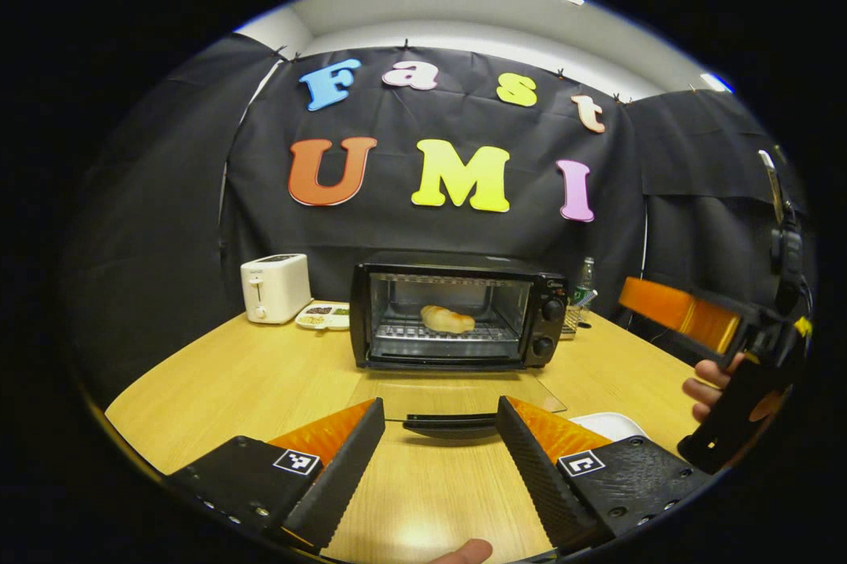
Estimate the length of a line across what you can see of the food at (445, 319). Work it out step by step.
Real size: about 8.8 cm
Edges: (421, 316), (474, 324)
Size in the image = sqrt((474 - 421)^2 + (324 - 316)^2) = 54 px
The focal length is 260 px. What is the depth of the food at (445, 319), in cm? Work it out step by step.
Distance from the camera = focal length * real size / size in the image = 260 * 8.8 / 54 = 42.4 cm
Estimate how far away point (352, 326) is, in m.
0.35
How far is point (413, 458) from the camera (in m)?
0.21
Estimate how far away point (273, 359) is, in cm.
35.7
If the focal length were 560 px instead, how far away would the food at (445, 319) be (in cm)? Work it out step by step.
Distance from the camera = focal length * real size / size in the image = 560 * 8.8 / 54 = 91.3 cm
